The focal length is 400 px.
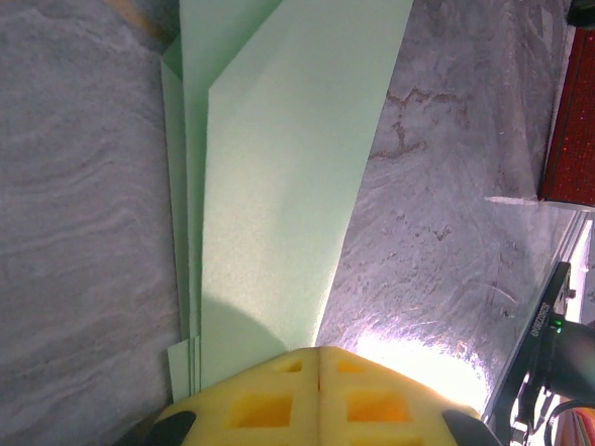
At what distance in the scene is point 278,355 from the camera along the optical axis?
0.284ft

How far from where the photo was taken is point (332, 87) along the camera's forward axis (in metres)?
0.083

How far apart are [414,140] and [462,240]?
0.066 m

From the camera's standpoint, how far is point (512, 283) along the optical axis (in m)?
0.251

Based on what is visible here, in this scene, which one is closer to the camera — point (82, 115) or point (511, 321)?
point (82, 115)

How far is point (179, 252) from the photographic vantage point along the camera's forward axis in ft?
0.222

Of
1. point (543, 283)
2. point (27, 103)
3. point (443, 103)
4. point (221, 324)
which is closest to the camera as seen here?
point (27, 103)

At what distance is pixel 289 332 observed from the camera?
88 millimetres

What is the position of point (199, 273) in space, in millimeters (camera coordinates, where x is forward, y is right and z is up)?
(69, -17, -9)

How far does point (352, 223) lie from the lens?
0.346 ft

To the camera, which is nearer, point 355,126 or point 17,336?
point 17,336

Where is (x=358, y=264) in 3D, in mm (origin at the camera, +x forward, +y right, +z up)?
(111, 17, -12)

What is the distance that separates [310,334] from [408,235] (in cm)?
5.5

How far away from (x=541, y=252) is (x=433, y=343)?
205mm

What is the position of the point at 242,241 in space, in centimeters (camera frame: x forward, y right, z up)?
(7.3, -1.0, -0.3)

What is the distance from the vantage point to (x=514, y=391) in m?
0.273

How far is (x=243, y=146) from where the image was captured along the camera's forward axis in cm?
6.9

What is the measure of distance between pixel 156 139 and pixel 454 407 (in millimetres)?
64

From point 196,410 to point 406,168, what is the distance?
9.1 centimetres

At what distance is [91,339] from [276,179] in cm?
4.1

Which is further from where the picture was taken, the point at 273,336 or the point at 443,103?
the point at 443,103

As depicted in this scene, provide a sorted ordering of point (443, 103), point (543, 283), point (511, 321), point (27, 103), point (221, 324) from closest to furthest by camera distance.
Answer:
point (27, 103) → point (221, 324) → point (443, 103) → point (511, 321) → point (543, 283)

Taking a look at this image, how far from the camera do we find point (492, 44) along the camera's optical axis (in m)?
0.165
